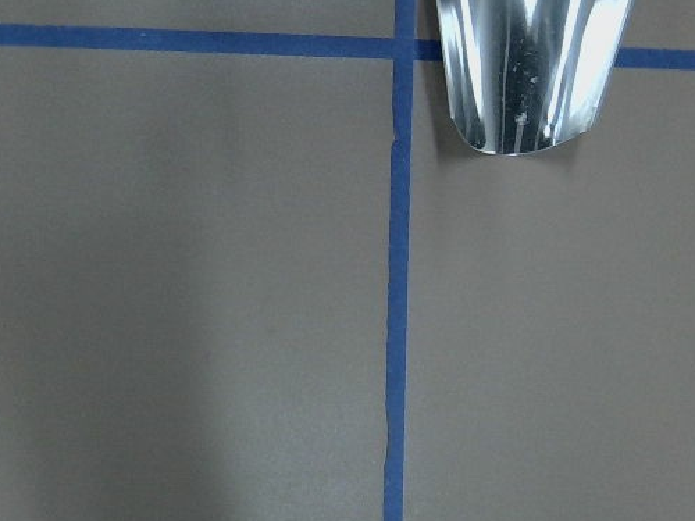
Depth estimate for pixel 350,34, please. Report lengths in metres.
The depth is 0.309 metres.
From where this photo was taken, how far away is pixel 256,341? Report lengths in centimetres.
About 31.5 centimetres.
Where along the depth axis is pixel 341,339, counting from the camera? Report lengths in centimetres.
Maybe 31.9 centimetres.
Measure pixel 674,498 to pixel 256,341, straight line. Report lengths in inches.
Roughly 9.3 inches in a straight line.
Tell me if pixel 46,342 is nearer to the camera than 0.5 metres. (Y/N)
Y
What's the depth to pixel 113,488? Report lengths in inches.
Around 12.4 inches.
